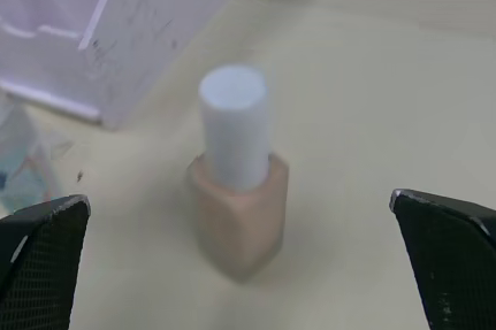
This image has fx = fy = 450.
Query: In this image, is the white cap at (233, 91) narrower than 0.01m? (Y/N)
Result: N
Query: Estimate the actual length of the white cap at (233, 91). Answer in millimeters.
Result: 49mm
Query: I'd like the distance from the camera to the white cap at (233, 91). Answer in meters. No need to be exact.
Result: 0.15m
